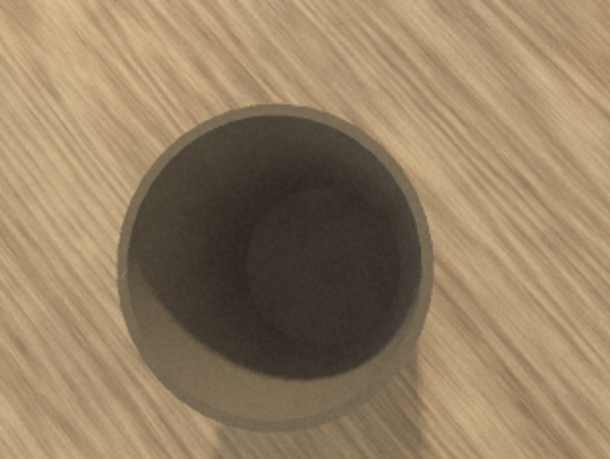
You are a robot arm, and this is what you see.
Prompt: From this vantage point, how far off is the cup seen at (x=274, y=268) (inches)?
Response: 12.3 in

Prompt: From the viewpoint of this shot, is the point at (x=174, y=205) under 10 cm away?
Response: no

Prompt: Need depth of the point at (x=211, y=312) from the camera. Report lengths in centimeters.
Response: 28.2 cm

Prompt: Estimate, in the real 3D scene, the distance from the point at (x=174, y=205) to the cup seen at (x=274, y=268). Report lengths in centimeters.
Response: 6.3 cm

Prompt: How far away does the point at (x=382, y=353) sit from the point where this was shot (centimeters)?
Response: 24.8 cm

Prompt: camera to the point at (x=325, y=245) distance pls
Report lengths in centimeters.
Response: 30.9 cm

